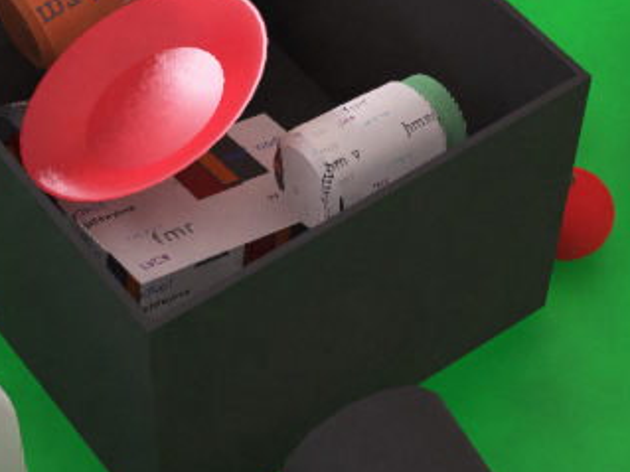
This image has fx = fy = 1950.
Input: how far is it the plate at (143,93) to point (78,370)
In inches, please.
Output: 6.9 inches
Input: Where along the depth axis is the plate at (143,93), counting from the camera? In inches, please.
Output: 46.6 inches
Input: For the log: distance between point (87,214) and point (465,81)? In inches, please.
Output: 9.8 inches
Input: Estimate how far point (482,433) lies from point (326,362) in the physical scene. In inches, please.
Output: 5.3 inches
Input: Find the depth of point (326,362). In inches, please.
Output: 44.7 inches
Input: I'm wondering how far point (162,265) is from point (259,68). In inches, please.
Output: 5.0 inches
